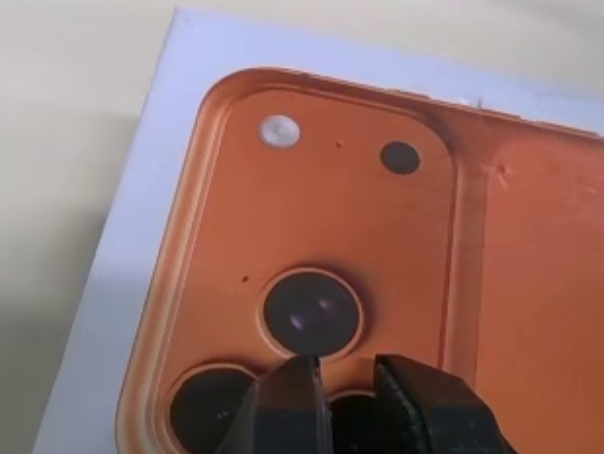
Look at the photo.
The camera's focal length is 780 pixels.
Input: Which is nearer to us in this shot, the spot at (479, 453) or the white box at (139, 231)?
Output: spot at (479, 453)
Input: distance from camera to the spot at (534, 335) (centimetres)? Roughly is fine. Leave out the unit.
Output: 11
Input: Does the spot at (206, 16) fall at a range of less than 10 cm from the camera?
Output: no
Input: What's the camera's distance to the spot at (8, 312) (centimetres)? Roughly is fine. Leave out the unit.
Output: 14
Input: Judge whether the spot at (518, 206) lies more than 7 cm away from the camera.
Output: yes
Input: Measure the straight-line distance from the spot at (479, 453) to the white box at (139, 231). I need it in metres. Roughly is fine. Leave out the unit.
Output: 0.06
